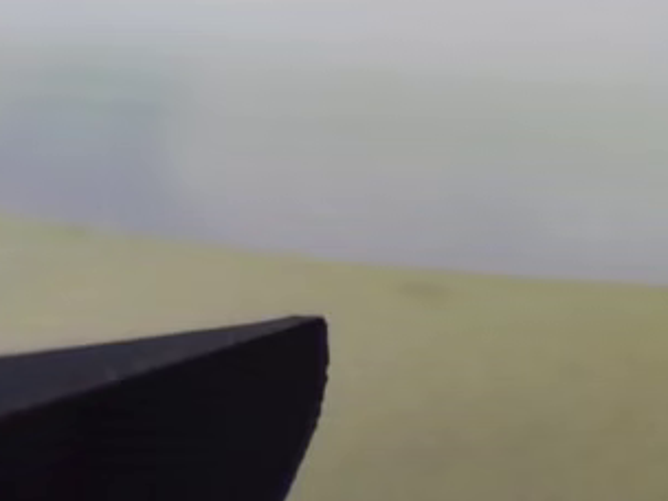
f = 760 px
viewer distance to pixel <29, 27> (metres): 0.68
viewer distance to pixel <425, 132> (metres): 0.62
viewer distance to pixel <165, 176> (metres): 0.69
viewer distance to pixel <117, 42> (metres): 0.66
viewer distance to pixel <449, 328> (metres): 0.47
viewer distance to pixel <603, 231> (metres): 0.62
